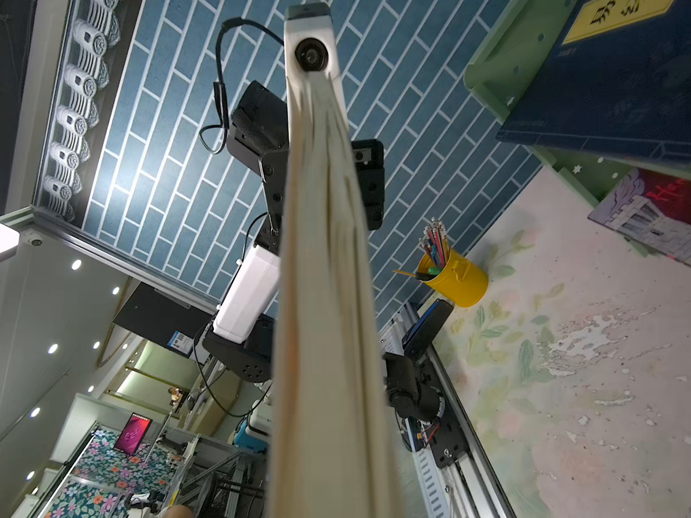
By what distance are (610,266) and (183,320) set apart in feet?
3.223

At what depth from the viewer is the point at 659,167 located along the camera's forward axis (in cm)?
17.5

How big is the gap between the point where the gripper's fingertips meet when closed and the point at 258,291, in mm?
295

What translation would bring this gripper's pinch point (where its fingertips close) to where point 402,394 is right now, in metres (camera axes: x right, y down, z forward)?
(0.101, 0.162, 0.402)

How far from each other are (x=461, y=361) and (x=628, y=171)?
380mm

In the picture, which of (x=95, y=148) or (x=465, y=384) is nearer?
(x=465, y=384)

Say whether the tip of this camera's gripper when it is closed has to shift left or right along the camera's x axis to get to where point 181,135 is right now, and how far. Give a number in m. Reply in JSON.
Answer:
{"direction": "left", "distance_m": 0.350}

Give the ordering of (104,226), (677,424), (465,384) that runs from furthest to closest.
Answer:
1. (104,226)
2. (465,384)
3. (677,424)

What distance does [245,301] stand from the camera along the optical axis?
37.6 cm

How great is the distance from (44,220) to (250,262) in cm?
65.8

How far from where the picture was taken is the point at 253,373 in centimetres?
42.9

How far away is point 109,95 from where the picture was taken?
581 millimetres

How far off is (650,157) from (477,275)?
1.527 ft

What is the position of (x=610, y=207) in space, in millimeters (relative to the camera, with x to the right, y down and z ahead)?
(306, -55, 356)

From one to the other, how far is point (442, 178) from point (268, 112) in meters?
0.537

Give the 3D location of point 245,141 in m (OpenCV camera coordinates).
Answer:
(-0.095, -0.103, 0.277)

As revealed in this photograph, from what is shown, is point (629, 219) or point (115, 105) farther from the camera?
point (115, 105)

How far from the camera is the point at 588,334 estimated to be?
1.421ft

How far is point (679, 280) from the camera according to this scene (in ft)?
1.251

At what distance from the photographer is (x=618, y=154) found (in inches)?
7.76

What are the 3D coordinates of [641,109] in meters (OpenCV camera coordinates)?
(0.183, -0.087, 0.195)

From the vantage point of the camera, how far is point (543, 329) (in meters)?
0.489

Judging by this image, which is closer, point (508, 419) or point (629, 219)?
point (629, 219)

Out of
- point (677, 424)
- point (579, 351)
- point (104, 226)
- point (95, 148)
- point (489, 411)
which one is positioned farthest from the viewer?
point (104, 226)

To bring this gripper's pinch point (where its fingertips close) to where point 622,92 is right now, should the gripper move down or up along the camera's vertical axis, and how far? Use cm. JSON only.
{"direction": "up", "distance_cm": 16.0}

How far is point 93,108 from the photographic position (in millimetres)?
587

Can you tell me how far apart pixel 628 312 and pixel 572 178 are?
200 mm
